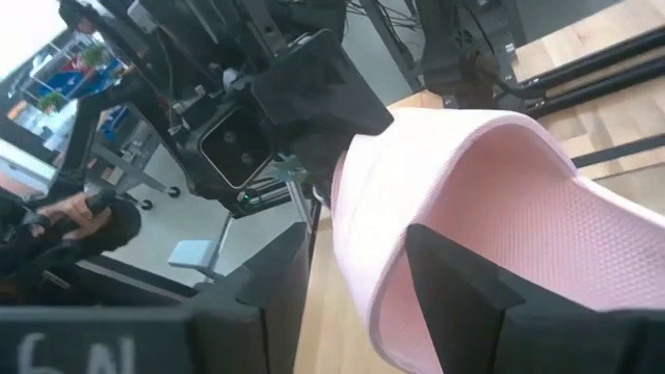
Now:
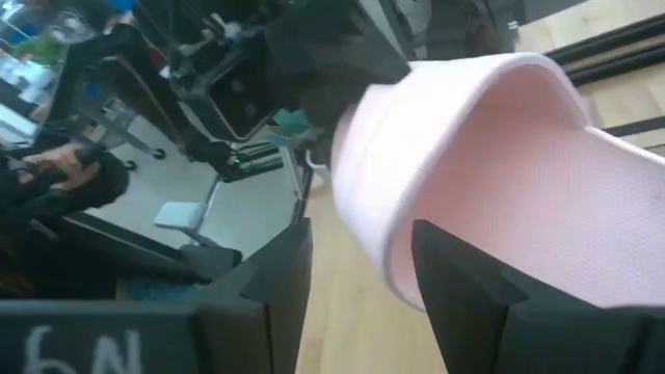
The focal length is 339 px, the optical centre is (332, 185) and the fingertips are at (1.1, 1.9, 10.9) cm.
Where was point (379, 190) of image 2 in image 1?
[375, 238]
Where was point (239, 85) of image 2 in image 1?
[232, 136]
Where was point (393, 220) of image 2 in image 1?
[388, 266]
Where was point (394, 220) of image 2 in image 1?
[389, 266]
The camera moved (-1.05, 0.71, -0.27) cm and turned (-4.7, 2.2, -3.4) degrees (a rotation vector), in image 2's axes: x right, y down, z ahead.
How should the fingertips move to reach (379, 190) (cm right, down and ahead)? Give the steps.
Same point in image 1: (375, 238)
Lens distortion: small
With the camera's turn undone = (375, 238) rotated by (4.7, -2.2, 3.4) degrees = (359, 212)
Shift in y = 212 − 190 = 22 px
Pixels from centre = 212 − 185 = 27 px
Depth = (focal length × move down − pixels from centre × move ahead) ÷ shift = (339 × 0.71 − 27 × (-0.27)) ÷ 22 = (240.69 − (-7.29)) ÷ 22 = 247.98 ÷ 22 = 11.3 cm
Right of the camera = (x − centre x) × depth ÷ focal length = (379 − 332) × 11.3 ÷ 339 = 1.6 cm
Down from the camera = (y − centre y) × depth ÷ focal length = (190 − 185) × 11.3 ÷ 339 = 0.2 cm
From the fingertips = (right, down, depth) − fingertips = (1.6, 0.2, 11.3) − (1.1, 1.9, 10.9) = (0.5, -1.7, 0.4) cm
Between the fingers? maybe
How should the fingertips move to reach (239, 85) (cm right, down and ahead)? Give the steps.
Same point in image 1: (232, 136)
Lens distortion: small
With the camera's turn undone = (232, 136) rotated by (4.7, -2.2, 3.4) degrees = (220, 100)
Shift in x = 220 − 239 = -19 px
Pixels from centre = 220 − 332 = -112 px
Depth = (focal length × move right − pixels from centre × move ahead) ÷ shift = (339 × (-1.05) − (-112) × (-0.27)) ÷ (-19) = (-355.95 − 30.24) ÷ (-19) = -386.19 ÷ (-19) = 20.3 cm
Right of the camera = (x − centre x) × depth ÷ focal length = (239 − 332) × 20.3 ÷ 339 = -5.6 cm
Down from the camera = (y − centre y) × depth ÷ focal length = (85 − 185) × 20.3 ÷ 339 = -6.0 cm
From the fingertips = (right, down, depth) − fingertips = (-5.6, -6.0, 20.3) − (1.1, 1.9, 10.9) = (-6.7, -7.9, 9.4) cm
Between the fingers? no
